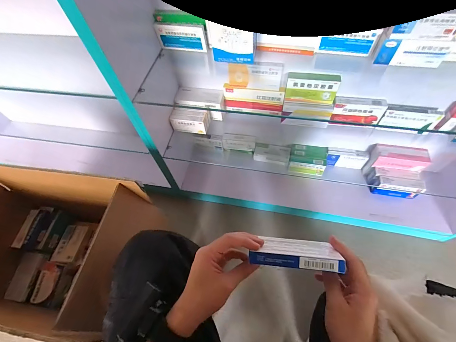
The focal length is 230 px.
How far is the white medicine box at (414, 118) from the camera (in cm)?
70.1
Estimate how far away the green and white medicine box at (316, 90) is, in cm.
67.5
